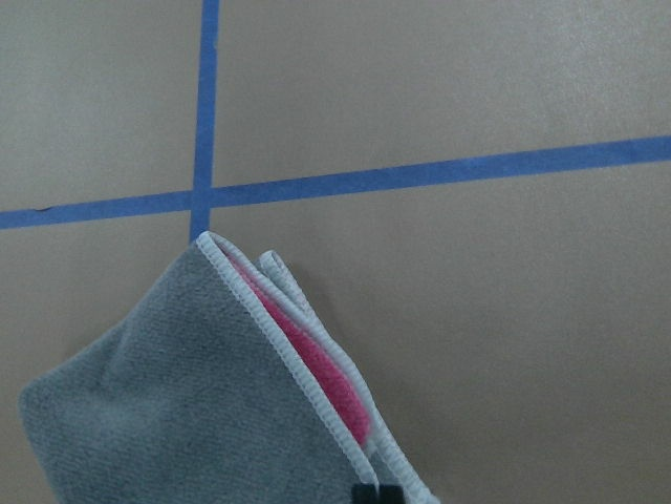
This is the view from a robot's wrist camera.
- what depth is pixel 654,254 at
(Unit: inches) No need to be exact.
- Estimated at 7 in.
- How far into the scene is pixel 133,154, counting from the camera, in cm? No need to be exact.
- About 25 cm from the camera.
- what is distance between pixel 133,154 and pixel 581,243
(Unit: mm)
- Just about 215 mm.
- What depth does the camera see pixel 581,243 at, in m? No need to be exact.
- It's 0.19 m away.
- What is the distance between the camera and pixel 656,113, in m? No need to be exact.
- Estimated at 0.19 m.
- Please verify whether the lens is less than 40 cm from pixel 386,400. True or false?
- True.
